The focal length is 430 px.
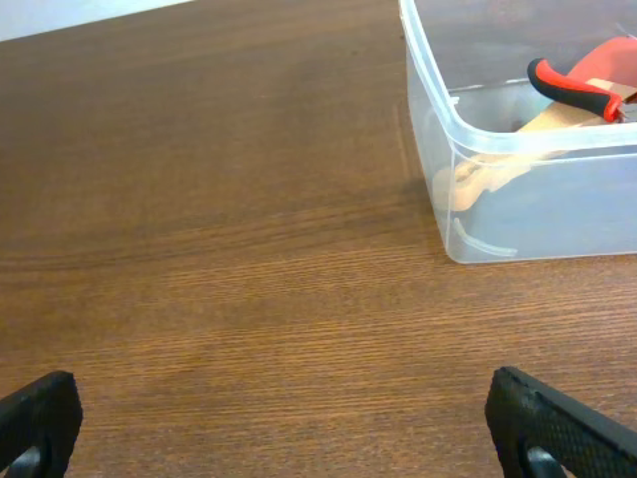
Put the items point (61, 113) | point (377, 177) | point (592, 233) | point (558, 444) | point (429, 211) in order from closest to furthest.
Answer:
point (558, 444)
point (592, 233)
point (429, 211)
point (377, 177)
point (61, 113)

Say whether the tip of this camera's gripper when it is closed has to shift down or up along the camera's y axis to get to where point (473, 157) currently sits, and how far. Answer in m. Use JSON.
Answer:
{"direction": "up", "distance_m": 0.066}

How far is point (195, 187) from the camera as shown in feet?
1.036

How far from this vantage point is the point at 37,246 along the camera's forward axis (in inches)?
11.79

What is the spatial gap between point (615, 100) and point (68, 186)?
14.99 inches

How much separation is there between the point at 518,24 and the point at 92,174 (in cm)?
33.9

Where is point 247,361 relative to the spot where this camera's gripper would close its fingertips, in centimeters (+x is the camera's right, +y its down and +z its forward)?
(-3.0, 3.1, 13.0)

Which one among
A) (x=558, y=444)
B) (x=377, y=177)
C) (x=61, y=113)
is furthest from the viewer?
(x=61, y=113)

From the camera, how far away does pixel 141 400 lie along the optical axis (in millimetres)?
218

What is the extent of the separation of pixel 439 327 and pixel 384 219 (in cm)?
7.8

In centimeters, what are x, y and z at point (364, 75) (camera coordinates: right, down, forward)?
(3.9, -14.3, 37.8)

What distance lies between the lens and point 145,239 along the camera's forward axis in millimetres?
290

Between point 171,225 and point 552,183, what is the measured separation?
0.749ft

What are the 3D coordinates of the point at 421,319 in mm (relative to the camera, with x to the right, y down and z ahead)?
(53, 42, 229)

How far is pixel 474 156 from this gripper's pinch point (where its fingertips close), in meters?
0.123

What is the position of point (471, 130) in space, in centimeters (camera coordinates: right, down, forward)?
(5.8, -4.1, 16.9)

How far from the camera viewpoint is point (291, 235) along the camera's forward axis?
275mm

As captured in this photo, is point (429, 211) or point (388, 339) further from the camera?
point (429, 211)

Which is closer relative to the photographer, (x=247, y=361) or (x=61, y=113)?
(x=247, y=361)

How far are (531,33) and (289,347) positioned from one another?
0.270 metres

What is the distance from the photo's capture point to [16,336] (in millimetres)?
253

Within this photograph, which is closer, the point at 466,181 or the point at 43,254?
the point at 466,181

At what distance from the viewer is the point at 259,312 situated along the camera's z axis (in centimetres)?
24.3

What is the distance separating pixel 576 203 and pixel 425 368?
3.99 inches

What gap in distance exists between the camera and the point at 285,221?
284mm

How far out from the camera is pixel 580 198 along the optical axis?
0.195 meters

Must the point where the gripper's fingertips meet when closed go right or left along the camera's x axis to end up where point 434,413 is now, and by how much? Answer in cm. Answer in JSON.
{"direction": "right", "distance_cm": 6.1}
